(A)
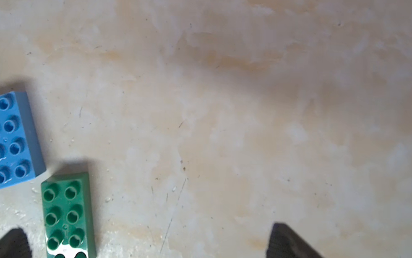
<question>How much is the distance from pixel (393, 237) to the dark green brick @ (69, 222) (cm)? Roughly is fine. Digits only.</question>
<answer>25</answer>
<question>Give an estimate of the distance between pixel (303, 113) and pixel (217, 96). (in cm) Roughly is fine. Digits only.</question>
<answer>7</answer>
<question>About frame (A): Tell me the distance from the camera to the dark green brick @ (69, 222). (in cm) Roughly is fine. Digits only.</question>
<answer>20</answer>
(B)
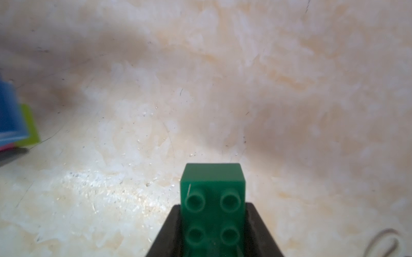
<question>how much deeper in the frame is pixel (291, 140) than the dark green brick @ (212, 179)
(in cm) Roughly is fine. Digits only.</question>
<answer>13</answer>
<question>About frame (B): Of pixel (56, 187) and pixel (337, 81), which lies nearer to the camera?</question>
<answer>pixel (56, 187)</answer>
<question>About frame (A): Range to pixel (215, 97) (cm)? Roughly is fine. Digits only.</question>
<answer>24</answer>
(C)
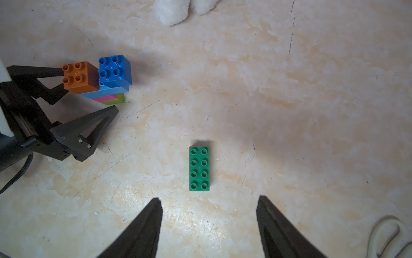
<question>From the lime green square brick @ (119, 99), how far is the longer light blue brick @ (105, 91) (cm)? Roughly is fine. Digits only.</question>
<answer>4</answer>
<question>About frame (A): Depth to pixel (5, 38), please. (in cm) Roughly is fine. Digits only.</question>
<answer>20</answer>
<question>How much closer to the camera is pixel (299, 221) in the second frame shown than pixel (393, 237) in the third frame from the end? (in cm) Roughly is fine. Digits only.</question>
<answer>5</answer>
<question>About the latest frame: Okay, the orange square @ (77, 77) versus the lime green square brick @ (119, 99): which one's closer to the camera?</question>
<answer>orange square</answer>
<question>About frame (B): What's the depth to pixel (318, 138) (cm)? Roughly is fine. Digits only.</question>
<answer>22</answer>
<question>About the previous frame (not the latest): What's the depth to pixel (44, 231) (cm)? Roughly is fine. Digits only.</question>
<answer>19</answer>
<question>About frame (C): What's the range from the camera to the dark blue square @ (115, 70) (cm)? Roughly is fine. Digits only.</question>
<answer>19</answer>
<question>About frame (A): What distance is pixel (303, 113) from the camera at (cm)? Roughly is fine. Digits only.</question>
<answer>25</answer>
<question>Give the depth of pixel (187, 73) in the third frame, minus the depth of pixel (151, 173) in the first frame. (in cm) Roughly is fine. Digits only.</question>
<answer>4</answer>
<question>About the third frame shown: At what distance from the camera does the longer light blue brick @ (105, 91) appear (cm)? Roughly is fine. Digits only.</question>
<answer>21</answer>
